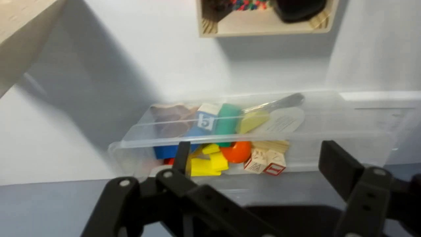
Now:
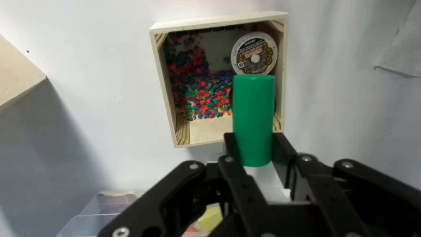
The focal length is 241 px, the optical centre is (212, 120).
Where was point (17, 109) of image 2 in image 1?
[59, 28]
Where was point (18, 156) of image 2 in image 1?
[74, 76]
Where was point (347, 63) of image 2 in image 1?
out of view
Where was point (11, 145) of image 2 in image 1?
[65, 66]
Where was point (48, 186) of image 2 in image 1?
[106, 102]
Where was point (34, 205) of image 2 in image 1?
[99, 120]
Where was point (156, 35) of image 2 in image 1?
out of view
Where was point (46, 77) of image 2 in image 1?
out of view
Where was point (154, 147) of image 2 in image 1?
[196, 56]
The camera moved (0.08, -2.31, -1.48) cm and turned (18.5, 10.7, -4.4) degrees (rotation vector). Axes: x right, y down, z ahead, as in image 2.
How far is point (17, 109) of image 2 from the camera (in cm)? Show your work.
In image 1: (59, 28)
Lens distortion: small
With the camera's turn undone = (59, 28) rotated by (-18.5, -10.7, 4.4) degrees = (8, 90)
Parallax in y = 90 - 109 = -19 px
Pixels from centre = 90 - 120 = -30 px
Depth = (focal length * move down - pixels from centre * move ahead) / parallax = (241 * (-2.31) - (-30) * (-1.48)) / (-19) = (-556.71 - 44.4) / (-19) = -601.11 / (-19) = 31.6 cm
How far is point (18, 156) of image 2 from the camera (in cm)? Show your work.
In image 1: (74, 76)
Lens distortion: small
With the camera's turn undone = (74, 76) rotated by (-18.5, -10.7, 4.4) degrees = (10, 140)
Parallax in y = 140 - 156 = -16 px
Pixels from centre = 140 - 120 = 20 px
Depth = (focal length * move down - pixels from centre * move ahead) / parallax = (241 * (-2.31) - 20 * (-1.48)) / (-16) = (-556.71 - (-29.6)) / (-16) = -527.11 / (-16) = 32.9 cm
